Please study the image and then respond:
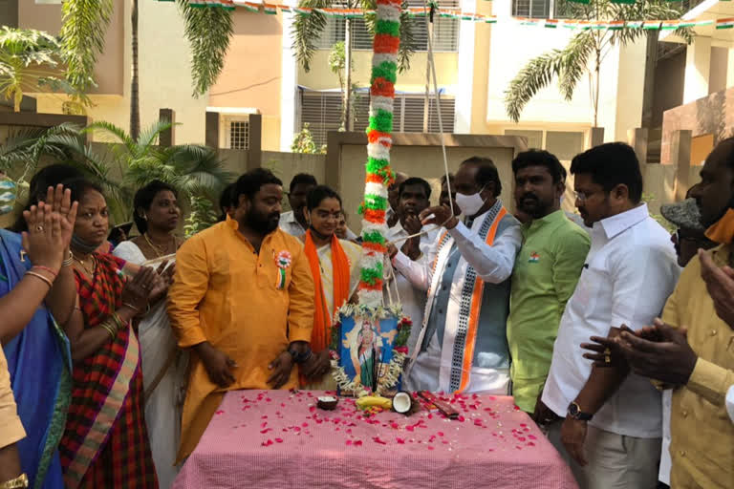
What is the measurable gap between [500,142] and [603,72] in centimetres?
949

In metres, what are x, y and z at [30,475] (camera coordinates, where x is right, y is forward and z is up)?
(-1.35, 2.60, -0.93)

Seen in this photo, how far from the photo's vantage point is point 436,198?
1002 centimetres

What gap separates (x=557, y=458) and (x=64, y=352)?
6.78 feet

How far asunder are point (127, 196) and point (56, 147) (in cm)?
119

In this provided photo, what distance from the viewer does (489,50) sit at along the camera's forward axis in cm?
1738

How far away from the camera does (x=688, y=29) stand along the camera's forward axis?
1492 centimetres

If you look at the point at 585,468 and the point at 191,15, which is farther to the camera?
the point at 191,15

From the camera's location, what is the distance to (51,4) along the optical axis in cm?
1773

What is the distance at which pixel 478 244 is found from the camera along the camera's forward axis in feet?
10.6

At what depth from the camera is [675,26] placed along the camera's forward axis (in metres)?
10.7

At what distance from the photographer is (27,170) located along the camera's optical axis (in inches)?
360

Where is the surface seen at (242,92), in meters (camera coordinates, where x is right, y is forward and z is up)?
(-3.50, 18.12, 4.27)

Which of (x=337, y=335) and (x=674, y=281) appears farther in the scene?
(x=337, y=335)

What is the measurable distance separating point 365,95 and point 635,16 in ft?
24.9

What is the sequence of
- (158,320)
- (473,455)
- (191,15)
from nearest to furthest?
(473,455) → (158,320) → (191,15)

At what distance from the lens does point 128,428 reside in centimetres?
322

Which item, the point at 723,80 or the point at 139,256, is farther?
the point at 723,80

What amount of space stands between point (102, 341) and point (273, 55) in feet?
52.6

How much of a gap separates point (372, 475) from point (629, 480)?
3.42 ft

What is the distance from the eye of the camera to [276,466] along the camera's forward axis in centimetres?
250

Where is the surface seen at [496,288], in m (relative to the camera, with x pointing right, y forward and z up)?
(0.71, 3.56, -0.24)

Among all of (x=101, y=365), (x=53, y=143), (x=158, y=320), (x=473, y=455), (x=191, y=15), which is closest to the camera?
(x=473, y=455)
